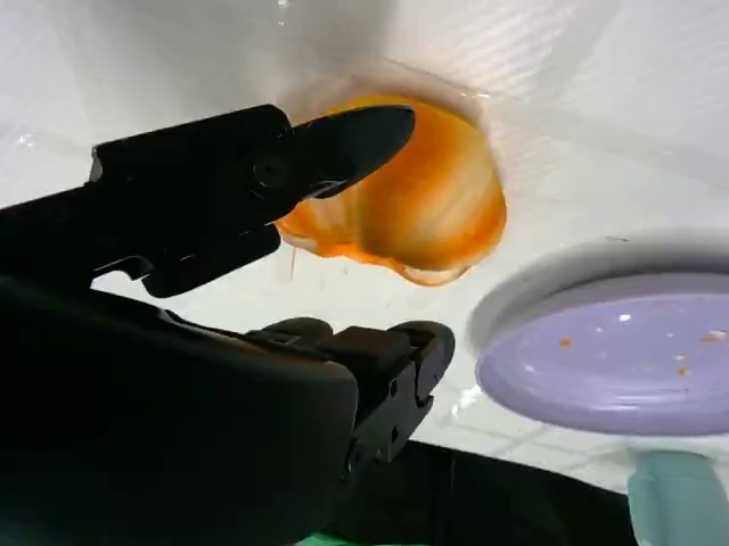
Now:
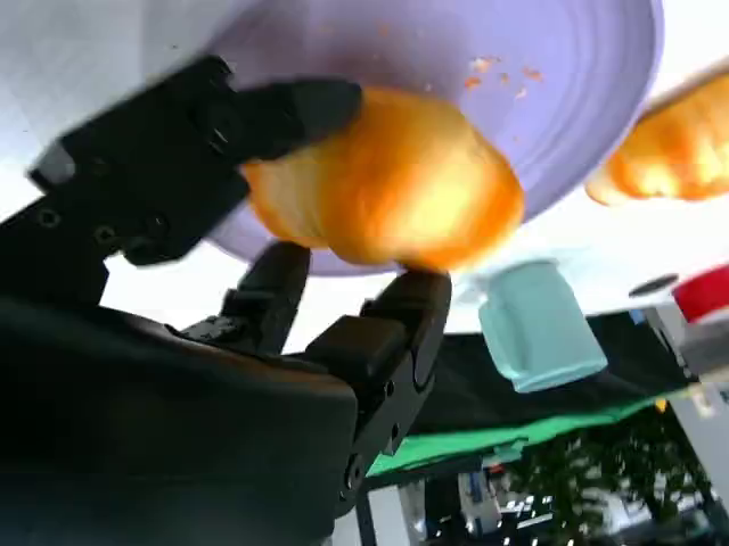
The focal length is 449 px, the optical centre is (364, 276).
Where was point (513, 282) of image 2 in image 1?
[665, 463]
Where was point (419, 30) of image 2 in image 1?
[682, 304]
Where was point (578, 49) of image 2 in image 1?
out of view
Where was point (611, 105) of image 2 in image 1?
out of view
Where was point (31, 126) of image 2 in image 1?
[415, 286]
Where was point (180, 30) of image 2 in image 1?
[537, 272]
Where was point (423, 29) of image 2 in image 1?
[685, 305]
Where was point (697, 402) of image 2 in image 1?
out of view
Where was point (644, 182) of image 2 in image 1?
out of view
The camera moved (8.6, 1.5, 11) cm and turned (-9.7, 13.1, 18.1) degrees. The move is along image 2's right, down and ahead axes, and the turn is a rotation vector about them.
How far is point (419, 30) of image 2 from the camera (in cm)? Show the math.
In image 1: (682, 304)
Lens distortion: small
With the camera's turn undone = (682, 304) rotated by (9.7, -13.1, -18.1) degrees = (536, 154)
Shift in y = 154 - 30 = 124 px
Pixels from centre = 154 - 276 = -122 px
Depth = (focal length * move down - pixels from centre * move ahead) / shift = (449 * 1.5 - (-122) * 11) / 124 = (673.5 - (-1342)) / 124 = 2015.5 / 124 = 16.3 cm
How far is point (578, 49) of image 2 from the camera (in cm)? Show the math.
In image 1: out of view, so can't triangulate
Depth ≈ 17.9 cm
